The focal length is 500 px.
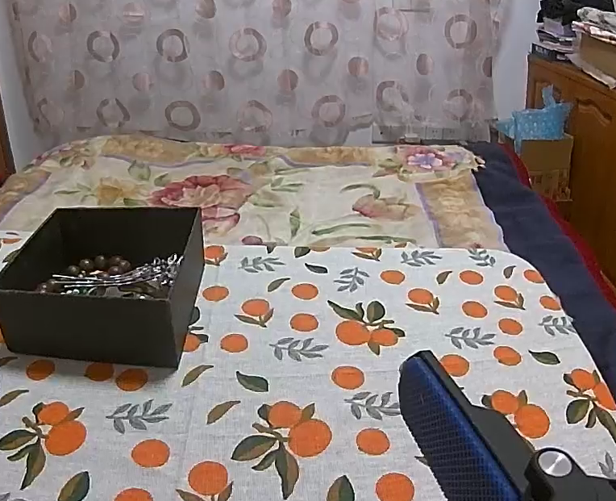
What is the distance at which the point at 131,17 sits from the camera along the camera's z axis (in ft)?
6.219

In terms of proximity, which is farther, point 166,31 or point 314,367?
point 166,31

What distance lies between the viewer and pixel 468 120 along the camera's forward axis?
2136 millimetres

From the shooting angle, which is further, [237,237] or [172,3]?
[172,3]

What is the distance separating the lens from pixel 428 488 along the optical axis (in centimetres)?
23.8

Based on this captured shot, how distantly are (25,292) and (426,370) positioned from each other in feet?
0.876

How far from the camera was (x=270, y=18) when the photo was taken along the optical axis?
193.8 cm

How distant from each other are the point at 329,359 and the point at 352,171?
107.6cm

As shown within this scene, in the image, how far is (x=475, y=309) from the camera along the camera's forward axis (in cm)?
37.2

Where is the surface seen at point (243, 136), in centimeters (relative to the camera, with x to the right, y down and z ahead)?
(-28.1, -51.1, 218.6)

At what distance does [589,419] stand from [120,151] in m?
1.415

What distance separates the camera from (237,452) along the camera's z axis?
0.256 m

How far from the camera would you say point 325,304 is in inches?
14.85

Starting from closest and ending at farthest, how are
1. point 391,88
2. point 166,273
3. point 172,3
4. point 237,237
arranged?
point 166,273 < point 237,237 < point 172,3 < point 391,88

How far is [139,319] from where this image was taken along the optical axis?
0.944ft

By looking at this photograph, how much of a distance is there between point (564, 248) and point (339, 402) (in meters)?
0.888

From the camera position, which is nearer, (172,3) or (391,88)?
(172,3)

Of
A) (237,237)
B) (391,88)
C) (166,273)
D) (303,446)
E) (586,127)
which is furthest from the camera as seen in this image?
(391,88)

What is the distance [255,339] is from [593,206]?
168.6cm

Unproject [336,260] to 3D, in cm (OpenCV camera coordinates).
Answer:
(2.5, 0.8, 43.4)

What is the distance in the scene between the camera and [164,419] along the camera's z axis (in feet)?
0.891

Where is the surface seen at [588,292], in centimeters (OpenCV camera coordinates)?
(55.3, 8.7, 85.5)

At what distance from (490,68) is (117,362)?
2145 millimetres
